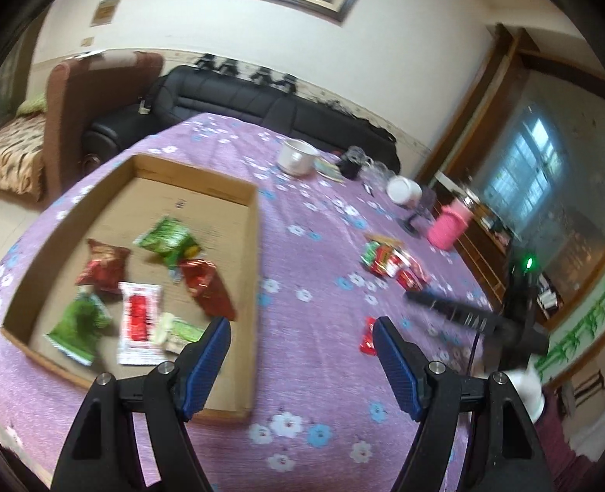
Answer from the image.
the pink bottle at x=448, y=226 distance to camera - 527 millimetres
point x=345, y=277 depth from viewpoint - 318 millimetres
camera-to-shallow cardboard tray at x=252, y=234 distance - 261 millimetres
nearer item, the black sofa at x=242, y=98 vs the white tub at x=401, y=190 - the white tub
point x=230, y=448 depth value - 113 millimetres
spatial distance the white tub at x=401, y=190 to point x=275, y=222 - 455 millimetres
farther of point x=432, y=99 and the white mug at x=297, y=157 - point x=432, y=99
